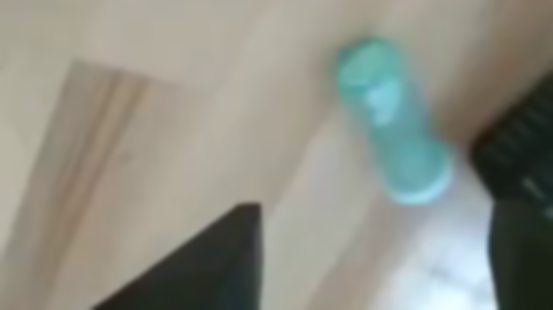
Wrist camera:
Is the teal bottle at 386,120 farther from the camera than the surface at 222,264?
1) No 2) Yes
2)
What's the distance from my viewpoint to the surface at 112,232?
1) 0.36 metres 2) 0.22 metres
2)
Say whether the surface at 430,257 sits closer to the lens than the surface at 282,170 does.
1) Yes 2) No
2)
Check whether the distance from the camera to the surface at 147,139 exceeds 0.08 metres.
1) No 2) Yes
2)
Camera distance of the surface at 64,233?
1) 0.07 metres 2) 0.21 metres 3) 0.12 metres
2)
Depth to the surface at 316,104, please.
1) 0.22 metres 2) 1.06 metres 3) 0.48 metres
1)
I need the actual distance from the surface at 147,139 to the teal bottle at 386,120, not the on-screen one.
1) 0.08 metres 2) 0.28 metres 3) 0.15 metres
1)
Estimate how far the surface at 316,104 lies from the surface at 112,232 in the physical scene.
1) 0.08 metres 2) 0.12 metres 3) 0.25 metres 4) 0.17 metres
1)
